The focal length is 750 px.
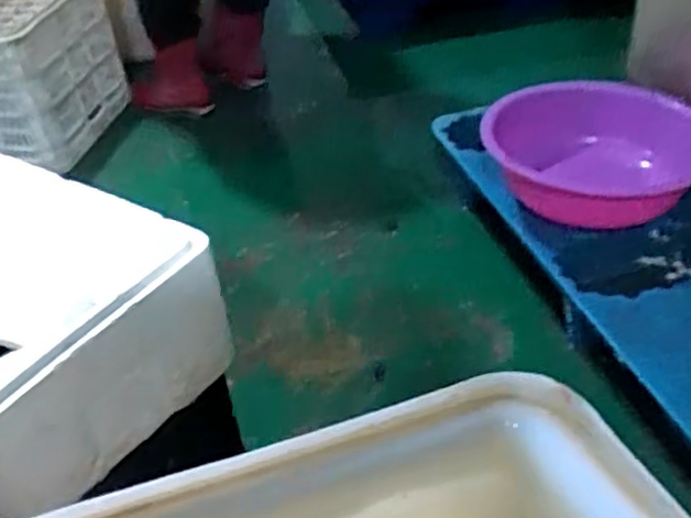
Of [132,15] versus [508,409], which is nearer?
[508,409]

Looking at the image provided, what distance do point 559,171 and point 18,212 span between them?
31.38 inches

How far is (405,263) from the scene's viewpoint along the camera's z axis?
4.263 feet

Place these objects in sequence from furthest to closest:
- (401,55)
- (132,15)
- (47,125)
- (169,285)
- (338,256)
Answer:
1. (401,55)
2. (132,15)
3. (47,125)
4. (338,256)
5. (169,285)

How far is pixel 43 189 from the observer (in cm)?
87.0

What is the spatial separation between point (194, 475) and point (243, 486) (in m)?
0.032

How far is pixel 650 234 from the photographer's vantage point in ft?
3.529

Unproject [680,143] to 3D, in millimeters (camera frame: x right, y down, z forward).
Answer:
(485, -167, 1097)

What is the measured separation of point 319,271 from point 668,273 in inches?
21.27

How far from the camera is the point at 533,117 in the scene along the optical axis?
1.228 meters

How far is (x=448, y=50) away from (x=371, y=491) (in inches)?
70.49

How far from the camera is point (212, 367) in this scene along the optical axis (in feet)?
2.586

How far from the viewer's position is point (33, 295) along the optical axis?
86.3 cm

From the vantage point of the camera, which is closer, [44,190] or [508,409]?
[508,409]

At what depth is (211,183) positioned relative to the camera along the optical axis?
1510 millimetres

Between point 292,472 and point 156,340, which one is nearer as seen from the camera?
point 292,472

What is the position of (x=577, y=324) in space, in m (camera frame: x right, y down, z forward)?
(0.337, 0.096, 1.094)

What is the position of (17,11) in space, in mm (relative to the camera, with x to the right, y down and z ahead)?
(-642, -483, 1460)

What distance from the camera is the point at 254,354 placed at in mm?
1156

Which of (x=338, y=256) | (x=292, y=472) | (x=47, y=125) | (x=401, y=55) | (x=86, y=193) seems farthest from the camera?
(x=401, y=55)

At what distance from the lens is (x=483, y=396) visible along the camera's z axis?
49.5cm

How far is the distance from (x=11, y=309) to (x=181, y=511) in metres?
0.515

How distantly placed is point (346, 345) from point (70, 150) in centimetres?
80.3
